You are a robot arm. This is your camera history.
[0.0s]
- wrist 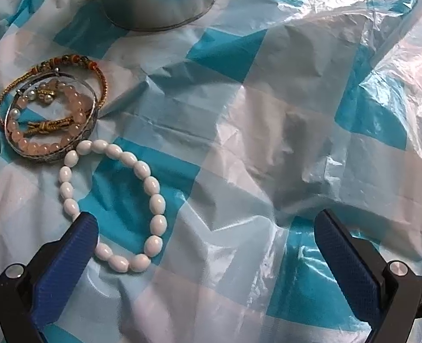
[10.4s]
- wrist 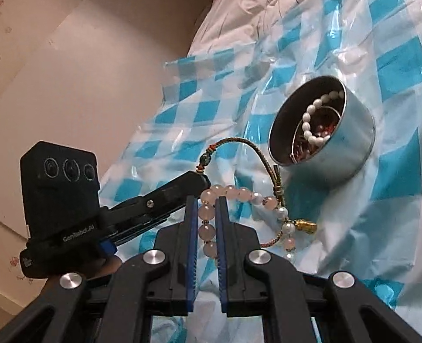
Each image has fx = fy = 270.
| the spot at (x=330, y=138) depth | 18.6 cm. |
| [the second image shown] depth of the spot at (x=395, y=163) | 14.6 cm. |
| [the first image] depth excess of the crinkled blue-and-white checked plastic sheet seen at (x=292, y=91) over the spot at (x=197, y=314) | 3.9 cm. |
